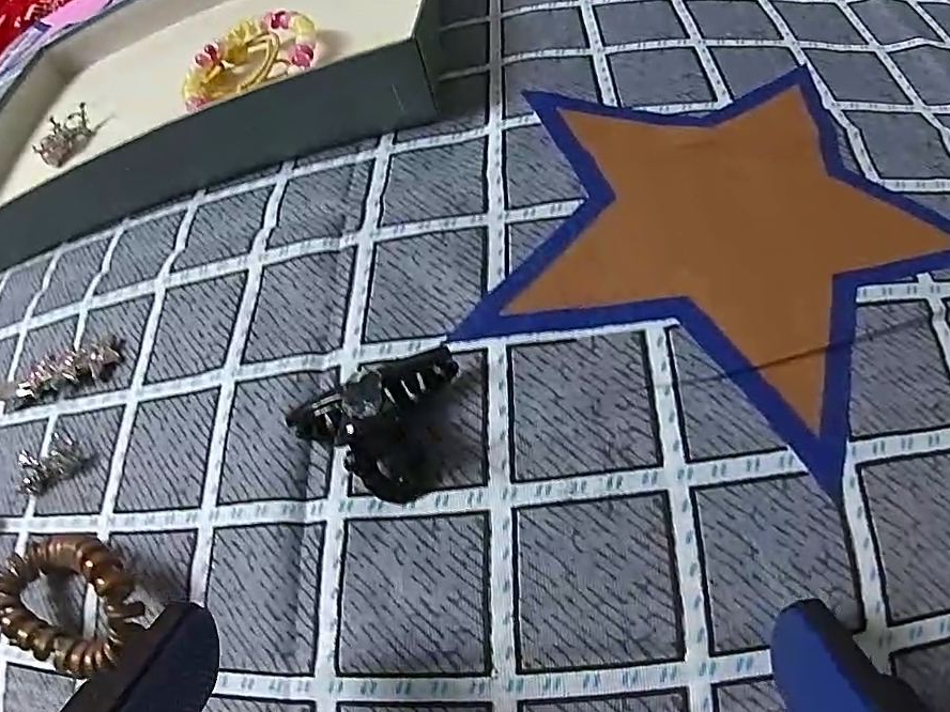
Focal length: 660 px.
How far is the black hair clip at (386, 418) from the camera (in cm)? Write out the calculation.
Real size ≈ 3.0 cm
Endpoints: (359, 371), (422, 482)
Apparent size = √((422 − 359)² + (482 − 371)²) = 128 px
Depth = focal length × real size ÷ apparent size = 660 × 3.0 ÷ 128 = 15.5 cm
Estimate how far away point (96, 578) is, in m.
0.139
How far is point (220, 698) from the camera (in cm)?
13.8
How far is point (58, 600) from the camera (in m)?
0.160
